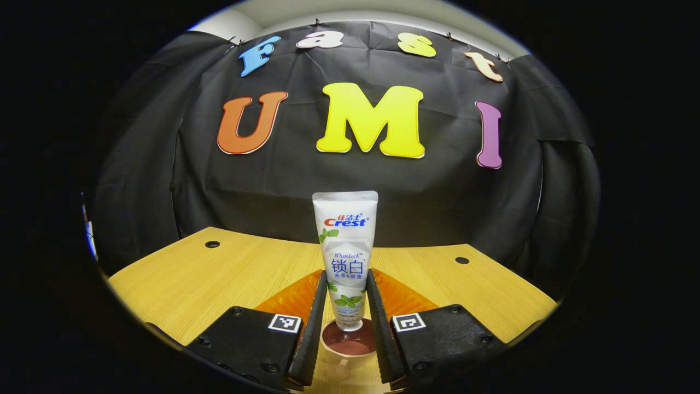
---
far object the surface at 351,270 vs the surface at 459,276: The surface at 459,276
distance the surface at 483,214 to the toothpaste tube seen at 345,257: 743 millimeters
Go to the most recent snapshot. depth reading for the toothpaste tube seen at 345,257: 112 millimeters
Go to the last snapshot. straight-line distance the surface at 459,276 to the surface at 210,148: 980 millimeters
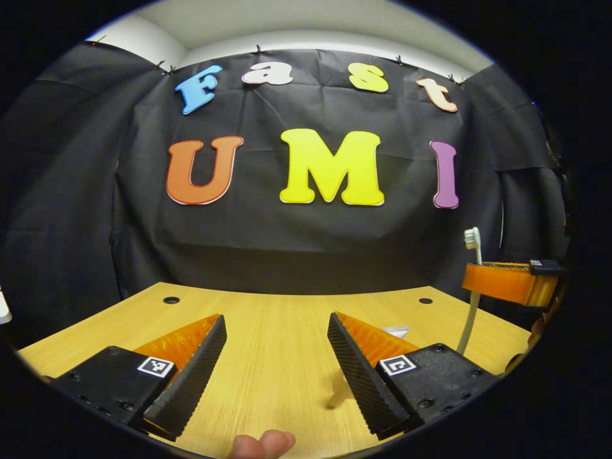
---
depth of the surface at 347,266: 680 millimeters
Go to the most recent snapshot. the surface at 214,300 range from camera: 543 millimeters
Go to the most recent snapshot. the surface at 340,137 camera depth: 655 millimeters
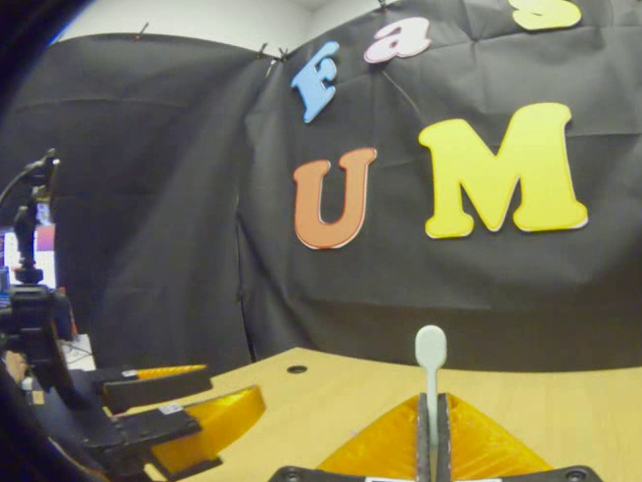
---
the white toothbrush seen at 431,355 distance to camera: 128 millimeters
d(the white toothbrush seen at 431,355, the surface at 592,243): 510 millimeters
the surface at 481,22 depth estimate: 615 millimeters
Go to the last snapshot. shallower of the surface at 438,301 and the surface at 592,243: The surface at 592,243
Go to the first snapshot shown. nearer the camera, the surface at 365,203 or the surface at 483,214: The surface at 365,203
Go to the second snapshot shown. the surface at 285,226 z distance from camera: 649 millimeters
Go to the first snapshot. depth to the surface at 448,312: 60 millimeters
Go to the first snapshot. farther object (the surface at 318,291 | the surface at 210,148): The surface at 210,148
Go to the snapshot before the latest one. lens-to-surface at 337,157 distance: 653 millimeters
